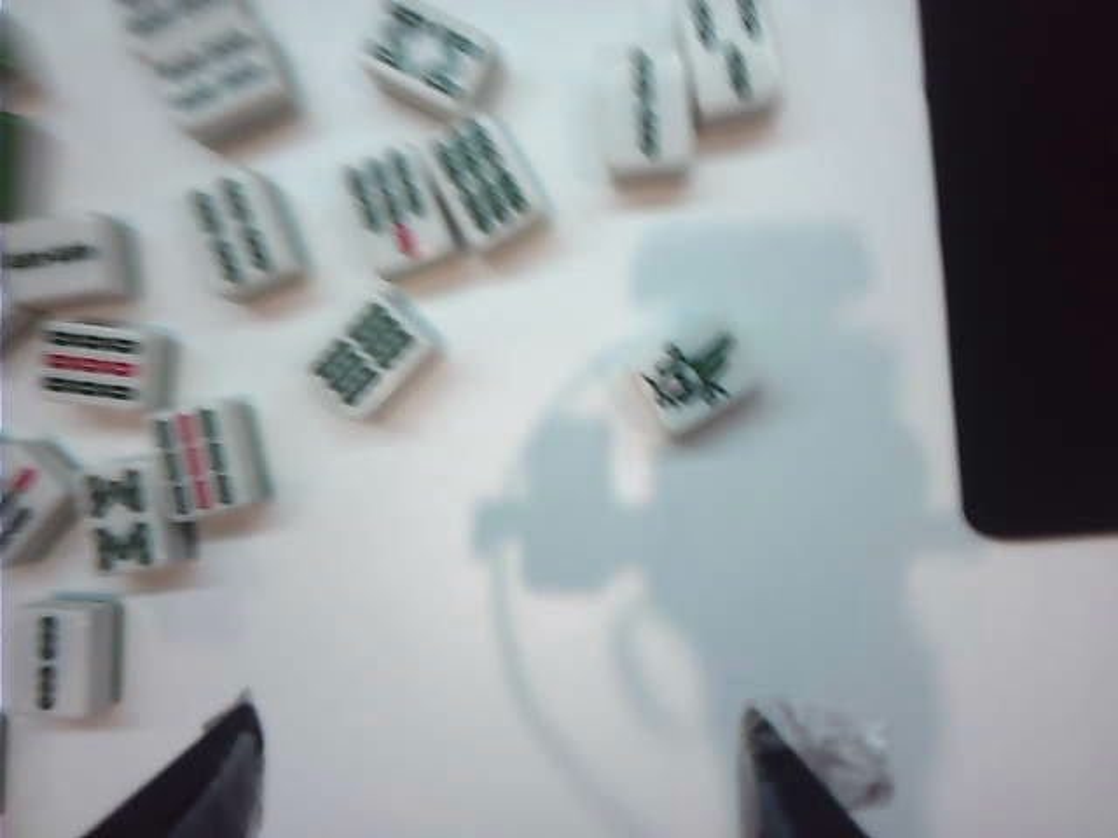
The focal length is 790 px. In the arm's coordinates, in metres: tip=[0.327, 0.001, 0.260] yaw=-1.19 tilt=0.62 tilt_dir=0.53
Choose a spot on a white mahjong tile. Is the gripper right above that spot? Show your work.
White mahjong tile: at (421, 53)
Spot straight below the gripper: (609, 574)
Offset right in the picture ≈ -0.073 m
Offset up in the picture ≈ 0.200 m
Picture right, in the arm's axes = (cos(yaw), sin(yaw)) = (cos(-1.19), sin(-1.19)) = (0.372, -0.928)
Picture up, in the arm's axes = (-sin(yaw), cos(yaw)) = (0.928, 0.372)
Move = offset right · picture right + offset up · picture up = -0.073 · (0.372, -0.928) + 0.200 · (0.928, 0.372) = (0.158, 0.142) m
New position = tip + move = (0.327, 0.001) + (0.158, 0.142) = (0.485, 0.143) m
Length of the move = √(0.158² + 0.142²) = 0.212 m
Lined up (within 0.02 m)? 0.212 ≥ 0.02, so no
